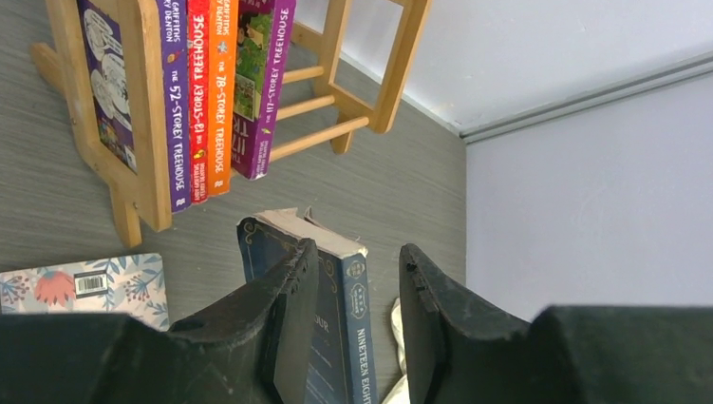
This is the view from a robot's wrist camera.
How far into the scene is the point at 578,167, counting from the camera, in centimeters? Approximately 79.6 cm.
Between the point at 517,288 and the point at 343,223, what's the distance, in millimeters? Approximately 410 mm.
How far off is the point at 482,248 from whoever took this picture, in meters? Approximately 0.901 m.
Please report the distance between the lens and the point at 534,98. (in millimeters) Approximately 837 mm.
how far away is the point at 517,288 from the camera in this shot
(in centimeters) Approximately 82.3 cm.
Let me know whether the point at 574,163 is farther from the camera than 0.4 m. Yes.
